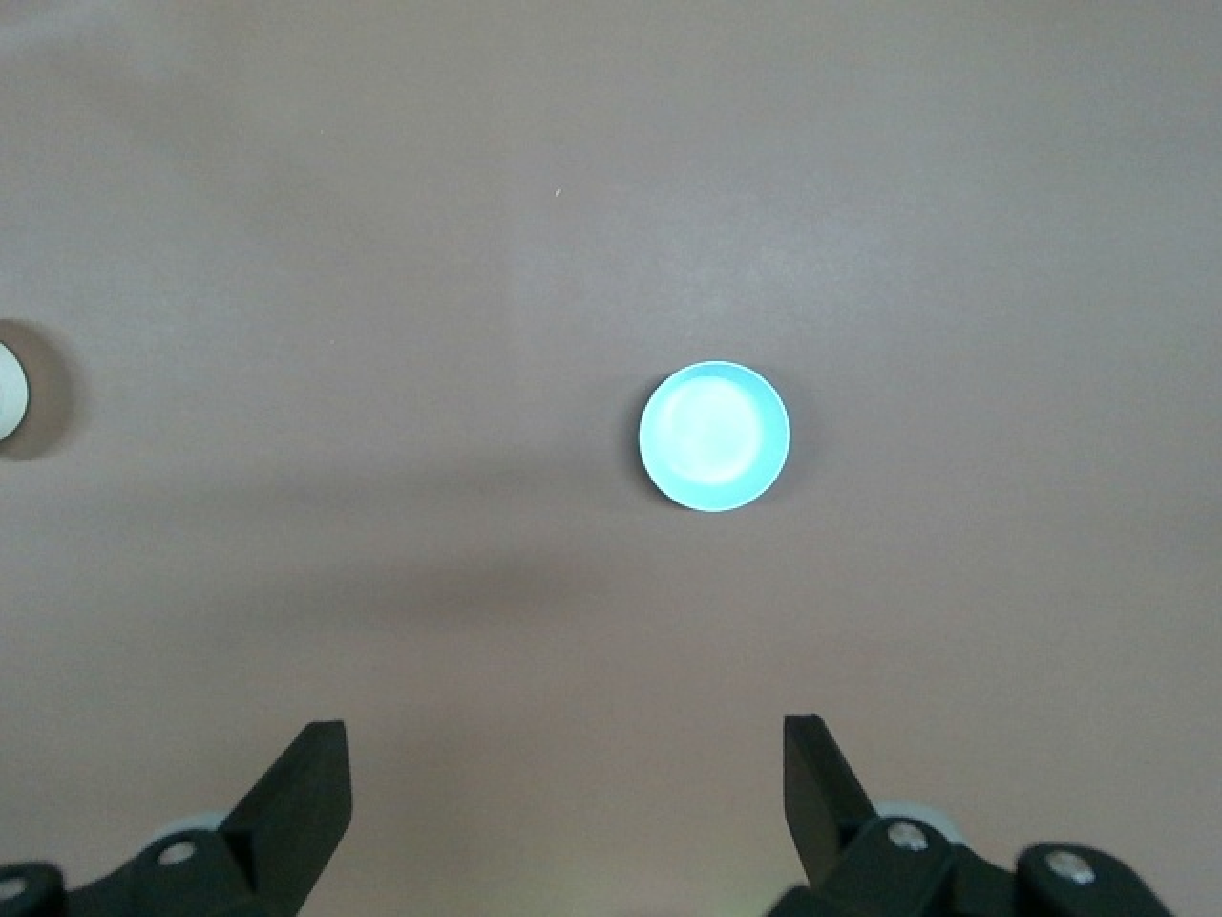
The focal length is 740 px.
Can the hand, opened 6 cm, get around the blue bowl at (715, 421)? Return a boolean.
False

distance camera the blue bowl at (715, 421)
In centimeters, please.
In camera coordinates, the blue bowl at (715, 421) has a depth of 62.4 cm.

